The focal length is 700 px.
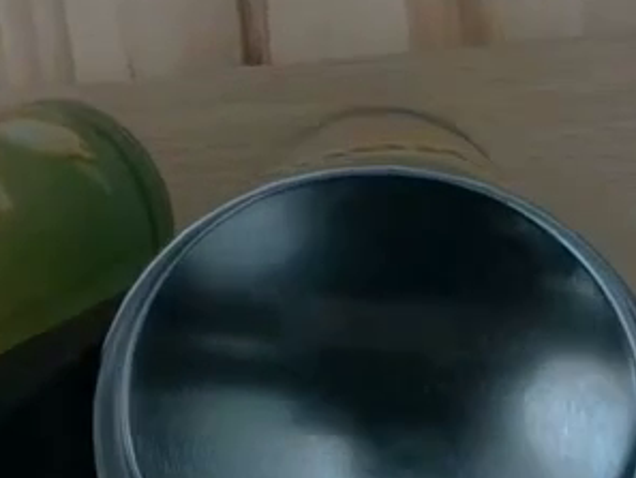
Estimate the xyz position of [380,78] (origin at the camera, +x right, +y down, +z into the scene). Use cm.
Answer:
(1.5, -4.0, 17.1)

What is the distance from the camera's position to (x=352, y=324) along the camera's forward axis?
8.0 centimetres

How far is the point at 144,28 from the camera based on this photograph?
8.90 inches

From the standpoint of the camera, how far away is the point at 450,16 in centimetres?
20.6

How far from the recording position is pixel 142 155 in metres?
0.18

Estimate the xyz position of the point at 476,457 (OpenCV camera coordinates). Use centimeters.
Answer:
(1.8, 2.5, 8.0)

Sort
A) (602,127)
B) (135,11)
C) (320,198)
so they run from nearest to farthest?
(320,198)
(602,127)
(135,11)

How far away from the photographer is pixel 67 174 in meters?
0.15

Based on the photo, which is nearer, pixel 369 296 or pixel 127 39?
pixel 369 296

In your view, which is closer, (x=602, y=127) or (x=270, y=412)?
(x=270, y=412)

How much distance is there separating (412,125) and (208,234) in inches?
3.72

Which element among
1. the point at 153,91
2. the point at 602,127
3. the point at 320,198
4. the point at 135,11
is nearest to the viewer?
the point at 320,198

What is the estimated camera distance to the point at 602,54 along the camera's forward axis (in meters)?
0.16

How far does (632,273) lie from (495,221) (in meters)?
0.11

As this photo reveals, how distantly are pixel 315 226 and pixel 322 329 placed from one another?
0.01 m

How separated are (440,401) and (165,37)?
180 mm

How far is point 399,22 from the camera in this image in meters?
0.21

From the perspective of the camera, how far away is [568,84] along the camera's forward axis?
0.16 metres

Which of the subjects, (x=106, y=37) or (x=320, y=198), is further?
(x=106, y=37)

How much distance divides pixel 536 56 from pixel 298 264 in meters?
0.11

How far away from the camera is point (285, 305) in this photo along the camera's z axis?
0.08 metres

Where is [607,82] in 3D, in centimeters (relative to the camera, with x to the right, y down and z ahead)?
(6.8, -3.7, 16.0)

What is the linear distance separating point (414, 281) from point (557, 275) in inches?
0.63
